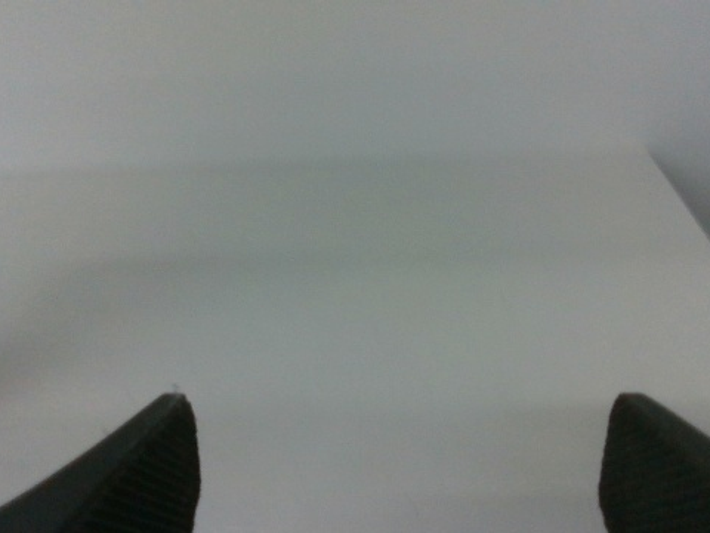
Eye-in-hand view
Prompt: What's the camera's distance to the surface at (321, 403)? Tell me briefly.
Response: Approximately 35.9 cm.

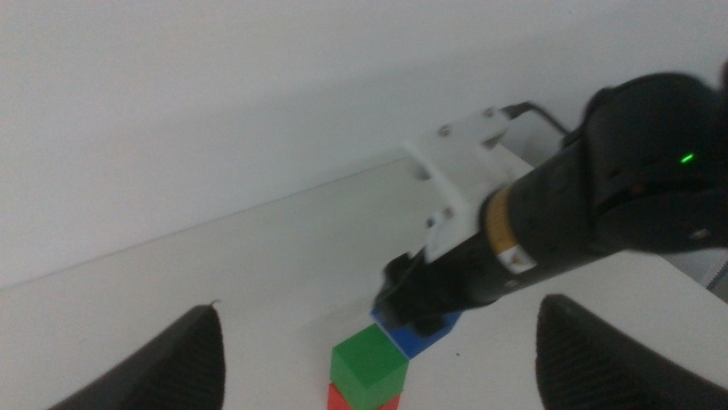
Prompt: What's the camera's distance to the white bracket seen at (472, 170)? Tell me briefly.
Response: Approximately 29.3 cm.

